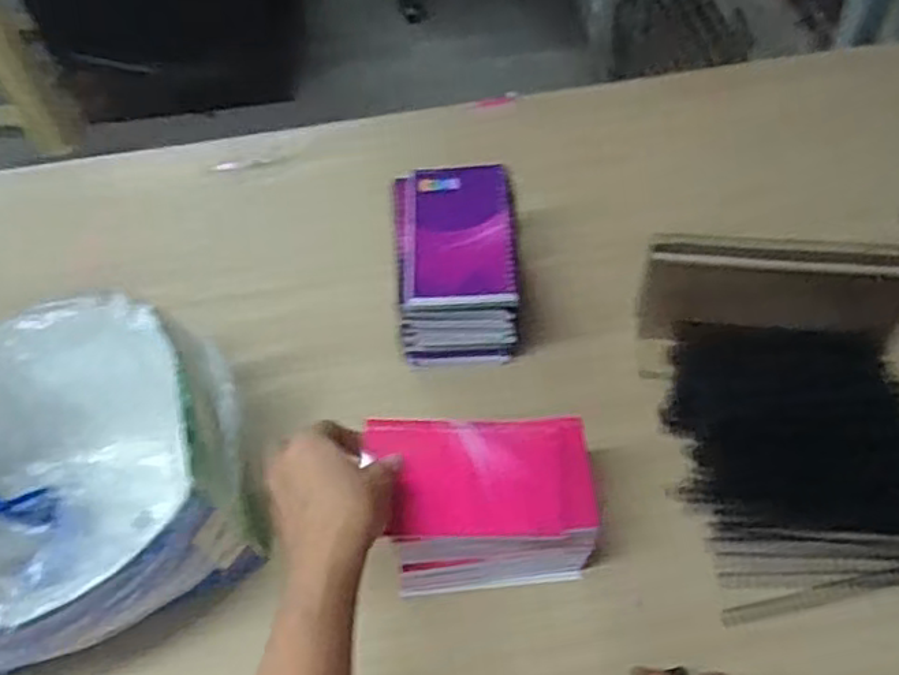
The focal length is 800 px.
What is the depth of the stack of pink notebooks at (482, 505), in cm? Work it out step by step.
Endpoints: (363, 462), (590, 462)
True span: about 15.9 cm
Span in the image = 590 - 363 = 227 px
Depth = focal length * true span / span in the image = 800 * 15.9 / 227 = 56.0 cm
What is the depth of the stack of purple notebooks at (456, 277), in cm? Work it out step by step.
Endpoints: (452, 167), (461, 363)
True span: about 16.4 cm
Span in the image = sqrt((461 - 452)^2 + (363 - 167)^2) = 196 px
Depth = focal length * true span / span in the image = 800 * 16.4 / 196 = 66.9 cm
